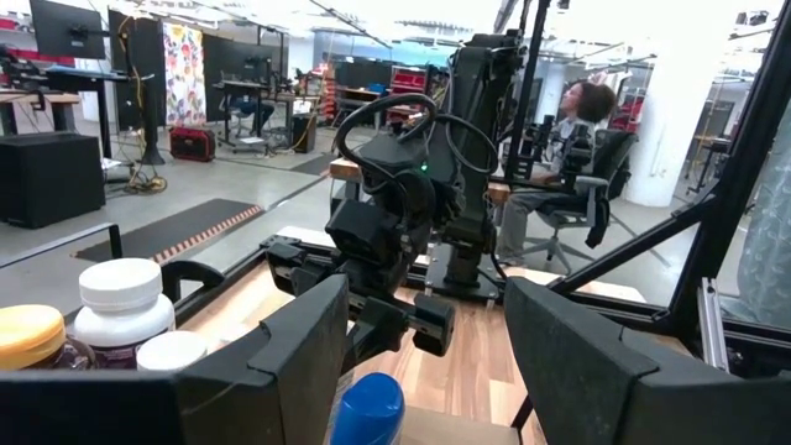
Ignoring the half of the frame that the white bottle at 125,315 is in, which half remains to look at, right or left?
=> right
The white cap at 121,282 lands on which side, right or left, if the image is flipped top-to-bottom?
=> left
